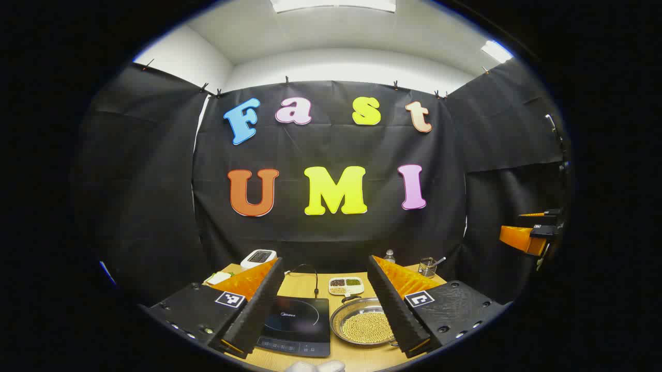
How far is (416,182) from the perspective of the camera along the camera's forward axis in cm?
87.7

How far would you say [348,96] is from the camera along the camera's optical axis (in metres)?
0.948

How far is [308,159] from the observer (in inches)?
35.63

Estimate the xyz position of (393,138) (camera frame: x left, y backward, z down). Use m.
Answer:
(-0.396, -0.921, -0.349)

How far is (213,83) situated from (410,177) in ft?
5.719

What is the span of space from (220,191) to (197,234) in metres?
0.355

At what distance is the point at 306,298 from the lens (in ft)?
1.565

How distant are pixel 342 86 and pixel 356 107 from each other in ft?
0.771

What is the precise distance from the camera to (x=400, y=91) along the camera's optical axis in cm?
95.6

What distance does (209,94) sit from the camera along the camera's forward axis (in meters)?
0.875

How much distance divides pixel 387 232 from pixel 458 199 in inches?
20.00

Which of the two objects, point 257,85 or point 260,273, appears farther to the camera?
point 257,85

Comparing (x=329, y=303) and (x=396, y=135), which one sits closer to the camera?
(x=329, y=303)

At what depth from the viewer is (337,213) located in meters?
0.873

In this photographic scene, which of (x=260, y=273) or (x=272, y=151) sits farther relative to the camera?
(x=272, y=151)

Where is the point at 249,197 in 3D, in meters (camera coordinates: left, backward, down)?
(0.451, -0.857, 0.060)

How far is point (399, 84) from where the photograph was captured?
988 millimetres

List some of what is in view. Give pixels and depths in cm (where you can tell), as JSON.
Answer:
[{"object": "induction cooktop", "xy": [297, 323]}, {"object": "divided dish", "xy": [345, 285], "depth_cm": 61.4}, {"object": "wooden table", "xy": [357, 356]}, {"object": "pot", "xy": [364, 325]}]
